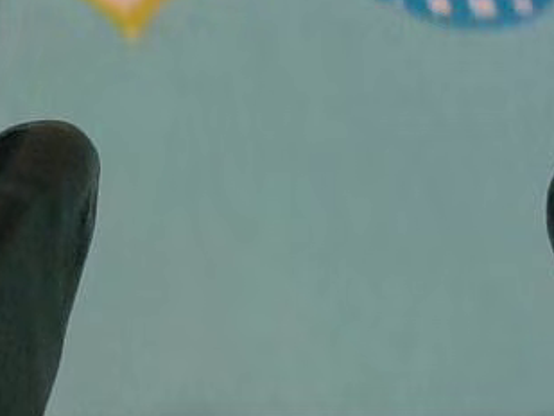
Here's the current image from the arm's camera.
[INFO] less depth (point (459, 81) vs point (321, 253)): point (321, 253)
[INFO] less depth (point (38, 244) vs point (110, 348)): point (38, 244)
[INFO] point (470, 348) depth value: 10 inches
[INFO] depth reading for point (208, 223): 10 inches
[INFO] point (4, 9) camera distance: 11 inches
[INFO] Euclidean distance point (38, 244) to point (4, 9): 9 inches
